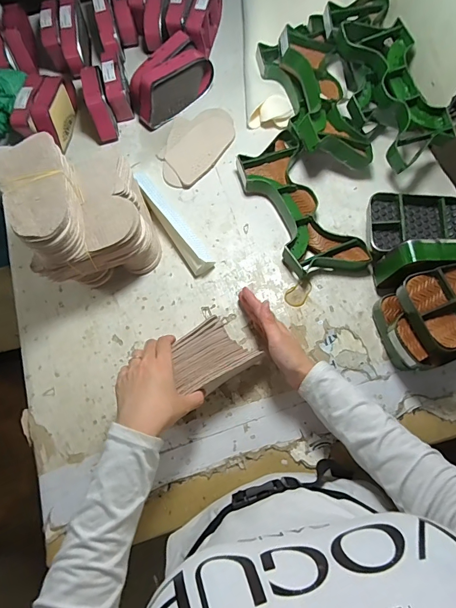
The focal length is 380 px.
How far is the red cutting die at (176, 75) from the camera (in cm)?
67.7
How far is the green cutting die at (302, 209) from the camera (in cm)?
61.1
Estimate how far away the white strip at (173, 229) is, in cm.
61.1
